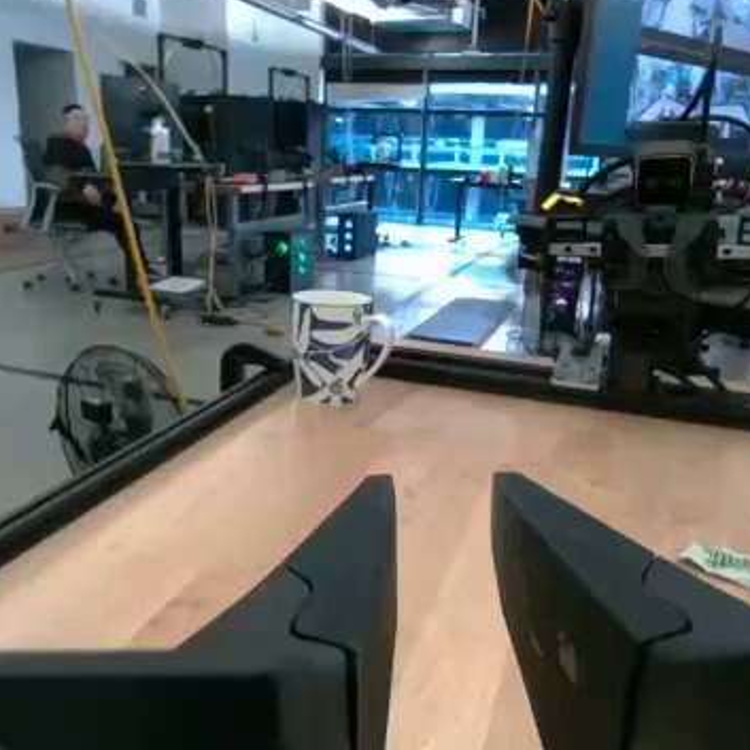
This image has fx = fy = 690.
What lateral offset do the fingertips have to make up to be aligned with the small light-green packet at column 740, row 568, in millimeters? Answer in JSON. Use signs: + is right.
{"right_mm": 221}
In the approach direction, what's the distance between the fingertips and the small light-green packet at column 740, row 568, in millimeters? Answer in JSON.
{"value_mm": 271}
Would the jaws have to travel up or down in the wrist-cam image to be aimed directly at the small light-green packet at column 740, row 568? Answer in JSON.
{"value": "down"}
